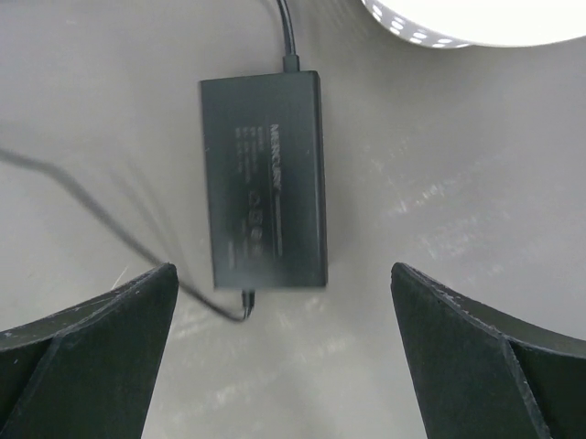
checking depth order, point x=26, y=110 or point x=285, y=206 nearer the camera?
point x=285, y=206
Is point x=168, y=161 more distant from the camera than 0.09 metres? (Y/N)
Y
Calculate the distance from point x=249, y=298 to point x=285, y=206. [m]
about 0.074 metres
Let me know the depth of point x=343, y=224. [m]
about 0.206 metres
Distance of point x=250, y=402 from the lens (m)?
about 0.227 metres
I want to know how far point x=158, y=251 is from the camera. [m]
about 0.223 metres
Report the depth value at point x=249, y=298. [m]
about 0.218 metres
